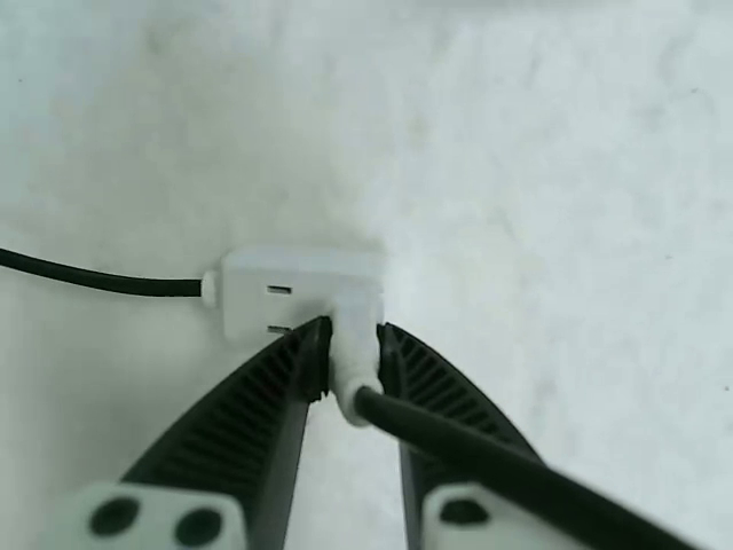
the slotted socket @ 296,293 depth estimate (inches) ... 5.7
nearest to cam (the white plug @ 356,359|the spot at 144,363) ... white plug @ 356,359
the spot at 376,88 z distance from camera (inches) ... 5.8
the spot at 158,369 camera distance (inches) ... 6.6
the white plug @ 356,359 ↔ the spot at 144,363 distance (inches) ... 3.3
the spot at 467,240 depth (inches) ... 6.0
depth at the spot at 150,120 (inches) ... 6.1
